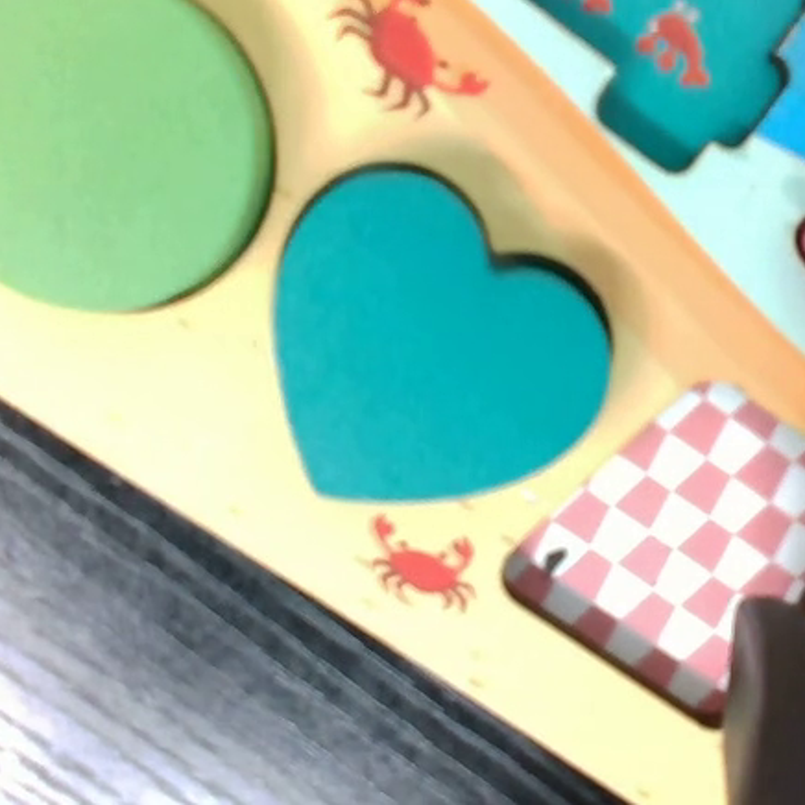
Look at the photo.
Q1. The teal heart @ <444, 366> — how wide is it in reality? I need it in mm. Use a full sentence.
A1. To grasp the teal heart @ <444, 366>, the gripper must open about 34 millimeters.

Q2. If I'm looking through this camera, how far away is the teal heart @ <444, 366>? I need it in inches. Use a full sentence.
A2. The teal heart @ <444, 366> has a depth from the camera of 4.5 inches.

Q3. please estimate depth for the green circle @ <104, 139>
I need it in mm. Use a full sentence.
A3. From the lens, the green circle @ <104, 139> is about 102 millimeters away.

